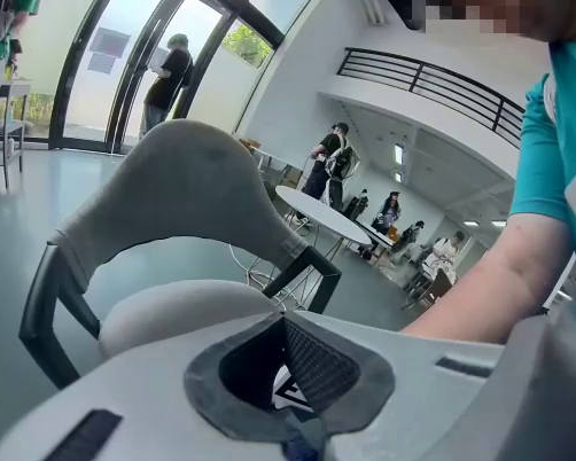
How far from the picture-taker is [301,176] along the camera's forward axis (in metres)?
3.174

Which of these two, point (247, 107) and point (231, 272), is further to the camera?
point (247, 107)

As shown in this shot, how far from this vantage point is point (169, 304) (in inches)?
11.75

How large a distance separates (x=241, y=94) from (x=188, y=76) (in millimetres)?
1104

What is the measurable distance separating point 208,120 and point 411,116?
120.86 inches

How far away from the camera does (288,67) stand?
2140 millimetres

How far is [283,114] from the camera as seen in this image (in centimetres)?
269.0

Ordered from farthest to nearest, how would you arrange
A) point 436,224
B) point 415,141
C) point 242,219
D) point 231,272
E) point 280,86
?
1. point 436,224
2. point 415,141
3. point 280,86
4. point 231,272
5. point 242,219

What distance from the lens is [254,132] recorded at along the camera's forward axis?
257.0 cm

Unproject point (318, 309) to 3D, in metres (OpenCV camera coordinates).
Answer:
(0.079, 0.203, 0.425)

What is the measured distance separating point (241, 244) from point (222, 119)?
2711mm

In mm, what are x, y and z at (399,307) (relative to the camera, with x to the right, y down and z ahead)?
(1504, 1039, 2014)

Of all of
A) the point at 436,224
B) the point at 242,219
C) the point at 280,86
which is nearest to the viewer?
the point at 242,219

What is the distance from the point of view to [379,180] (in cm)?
573.1

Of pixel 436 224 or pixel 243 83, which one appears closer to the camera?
pixel 243 83

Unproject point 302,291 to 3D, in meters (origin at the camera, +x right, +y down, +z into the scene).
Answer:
(0.114, 0.479, 1.313)

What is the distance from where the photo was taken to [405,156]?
351.0 centimetres

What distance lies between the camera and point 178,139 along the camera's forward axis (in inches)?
11.68

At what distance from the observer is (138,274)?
729 mm

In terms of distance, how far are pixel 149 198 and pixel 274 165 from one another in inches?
119.80

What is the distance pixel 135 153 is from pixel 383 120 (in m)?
4.254

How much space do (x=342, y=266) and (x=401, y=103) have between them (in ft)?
8.769
